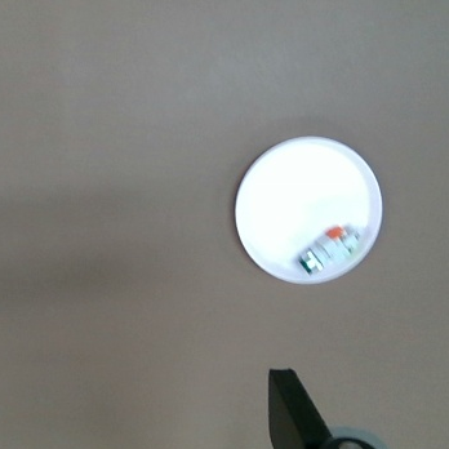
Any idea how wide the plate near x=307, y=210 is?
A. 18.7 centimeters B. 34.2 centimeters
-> A
